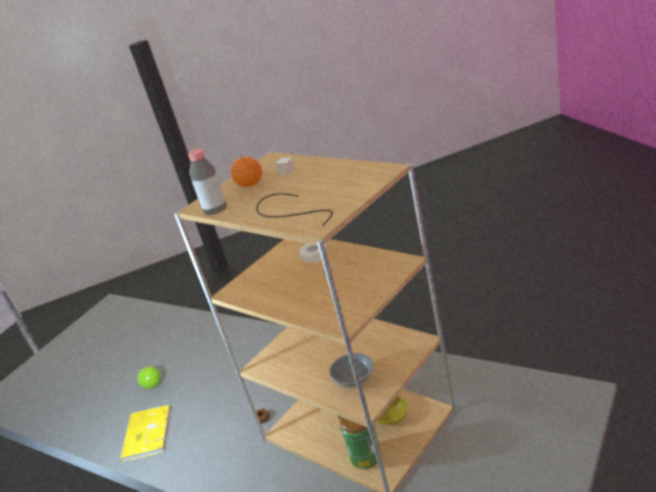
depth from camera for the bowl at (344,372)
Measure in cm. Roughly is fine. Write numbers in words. One hundred fifty-three centimetres
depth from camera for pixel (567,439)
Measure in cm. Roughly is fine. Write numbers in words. One hundred fifty-three centimetres
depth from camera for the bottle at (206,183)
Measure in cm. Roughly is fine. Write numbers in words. One hundred thirty-two centimetres
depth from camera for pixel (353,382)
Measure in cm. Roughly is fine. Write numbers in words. One hundred forty-five centimetres
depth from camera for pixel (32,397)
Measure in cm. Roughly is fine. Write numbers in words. Two hundred sixteen centimetres
